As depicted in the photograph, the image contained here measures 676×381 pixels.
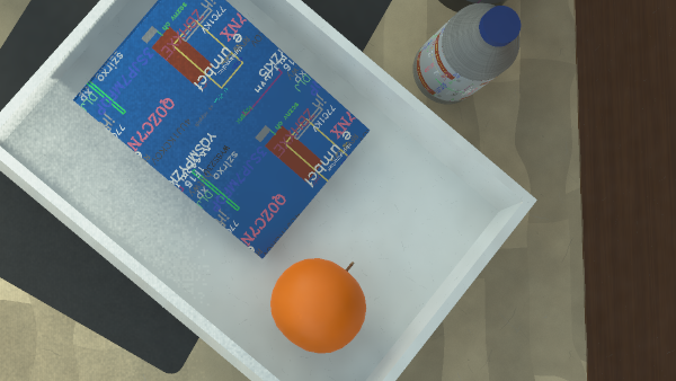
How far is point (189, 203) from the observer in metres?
1.31

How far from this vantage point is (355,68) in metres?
1.30

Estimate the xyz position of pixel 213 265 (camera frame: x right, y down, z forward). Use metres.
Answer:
(-0.105, 0.063, 1.306)

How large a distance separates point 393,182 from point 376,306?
0.356ft

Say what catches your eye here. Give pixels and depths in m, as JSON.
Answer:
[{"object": "bottle", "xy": [468, 52], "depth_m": 1.229}, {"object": "book", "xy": [222, 113], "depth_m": 1.270}]

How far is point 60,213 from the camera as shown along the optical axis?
1.24 meters

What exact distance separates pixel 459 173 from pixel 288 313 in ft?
0.69

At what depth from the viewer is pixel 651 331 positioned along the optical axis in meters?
1.74

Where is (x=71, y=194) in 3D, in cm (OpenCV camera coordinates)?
(-22.4, 0.3, 129.2)

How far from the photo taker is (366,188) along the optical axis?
133.8 centimetres

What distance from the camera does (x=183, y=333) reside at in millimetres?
1297

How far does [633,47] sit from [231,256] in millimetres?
691

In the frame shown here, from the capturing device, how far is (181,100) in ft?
4.13

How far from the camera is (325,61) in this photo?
1340 mm
